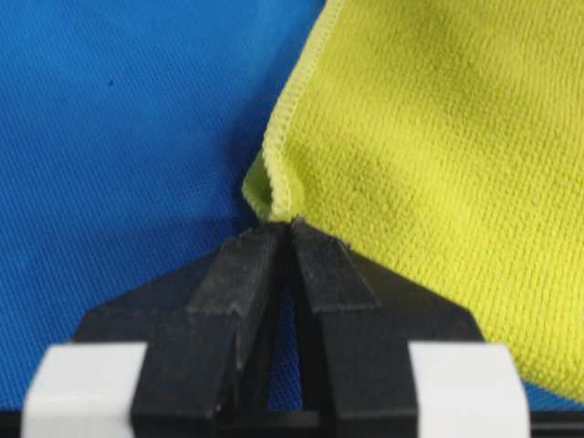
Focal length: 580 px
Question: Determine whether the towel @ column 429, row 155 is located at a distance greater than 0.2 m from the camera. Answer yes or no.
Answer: no

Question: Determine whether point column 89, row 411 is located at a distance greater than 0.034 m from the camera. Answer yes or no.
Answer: yes

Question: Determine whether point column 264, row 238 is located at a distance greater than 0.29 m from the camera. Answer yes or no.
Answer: no

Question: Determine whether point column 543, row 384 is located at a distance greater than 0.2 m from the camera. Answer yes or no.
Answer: no

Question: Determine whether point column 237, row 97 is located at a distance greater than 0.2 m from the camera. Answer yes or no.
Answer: no

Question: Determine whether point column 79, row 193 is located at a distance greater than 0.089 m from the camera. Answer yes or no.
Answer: yes

